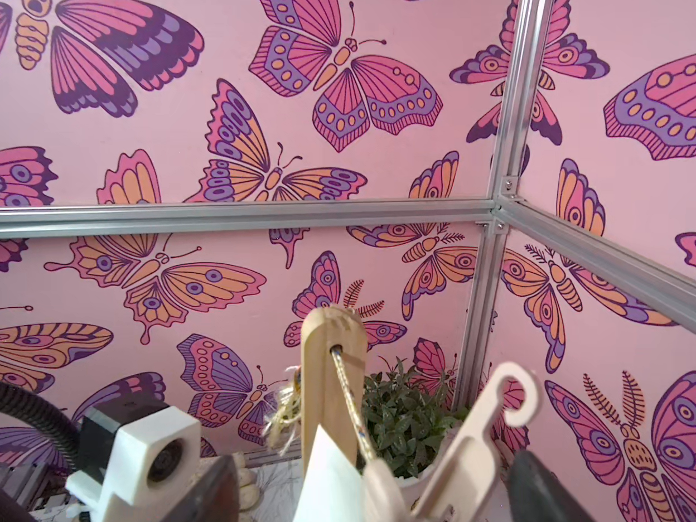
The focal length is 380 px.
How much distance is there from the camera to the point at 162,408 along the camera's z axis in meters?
0.194

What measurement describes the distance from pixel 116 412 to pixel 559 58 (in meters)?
0.582

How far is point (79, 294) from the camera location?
0.541 meters

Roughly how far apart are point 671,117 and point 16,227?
728 mm

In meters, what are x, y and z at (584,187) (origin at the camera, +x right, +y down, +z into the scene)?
(0.297, -0.086, 0.451)

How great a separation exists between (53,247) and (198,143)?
0.738 feet

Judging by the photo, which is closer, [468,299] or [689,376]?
[689,376]

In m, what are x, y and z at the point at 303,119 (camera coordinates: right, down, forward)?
(-0.058, -0.178, 0.513)

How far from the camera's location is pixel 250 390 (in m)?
0.652

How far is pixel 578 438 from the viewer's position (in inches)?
19.01

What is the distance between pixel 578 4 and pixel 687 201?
270mm

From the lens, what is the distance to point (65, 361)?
0.571m

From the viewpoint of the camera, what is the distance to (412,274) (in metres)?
0.636

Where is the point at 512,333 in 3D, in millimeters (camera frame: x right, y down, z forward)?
(277, 113, 610)

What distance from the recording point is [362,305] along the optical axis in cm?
63.7

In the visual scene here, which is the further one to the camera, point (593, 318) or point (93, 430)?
point (593, 318)

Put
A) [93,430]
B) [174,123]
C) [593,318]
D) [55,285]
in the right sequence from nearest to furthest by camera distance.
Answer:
[93,430], [593,318], [174,123], [55,285]

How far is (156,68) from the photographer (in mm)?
466

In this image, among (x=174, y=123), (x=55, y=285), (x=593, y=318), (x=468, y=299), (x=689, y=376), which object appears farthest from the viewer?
(x=468, y=299)

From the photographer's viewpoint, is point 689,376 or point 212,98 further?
point 212,98

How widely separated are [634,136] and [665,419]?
0.916 ft

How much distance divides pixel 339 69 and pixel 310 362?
43.4 cm

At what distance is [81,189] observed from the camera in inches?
19.58
